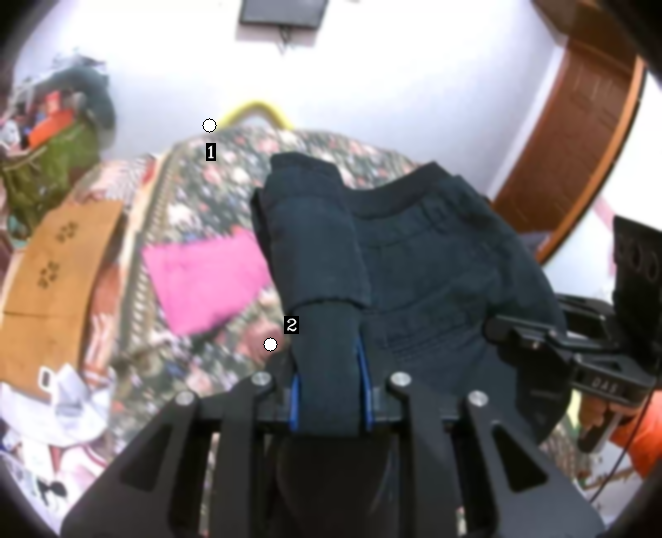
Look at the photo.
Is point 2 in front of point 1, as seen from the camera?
Yep.
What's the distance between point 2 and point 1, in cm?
133.6
